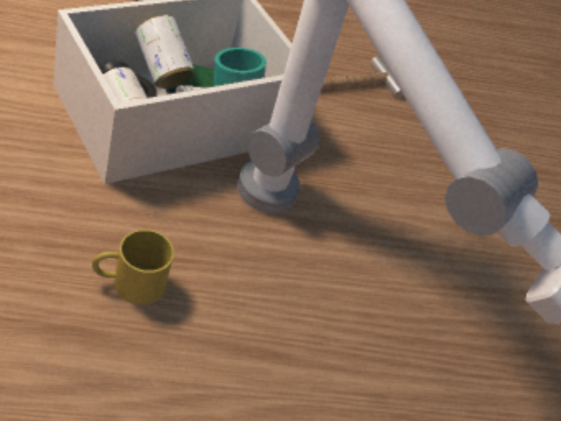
Q1. Estimate how far from the lens pixel (120, 130) is. (in feet) Number only.
A1. 4.0

Q2. Less than 3 ft between the lens and the can at (165, 51)?
A2. No.

Q3. How do pixel (102, 170) and pixel (280, 5) compare, which is closer to the camera?
A3. pixel (102, 170)

